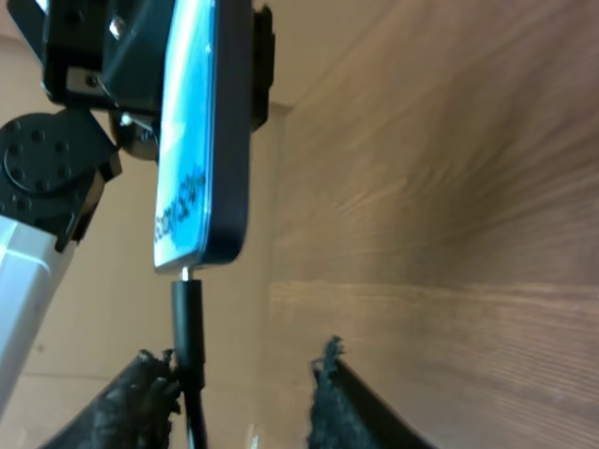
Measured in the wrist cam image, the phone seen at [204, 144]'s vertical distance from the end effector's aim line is 6 centimetres up.
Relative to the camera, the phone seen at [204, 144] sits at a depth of 7 centimetres.
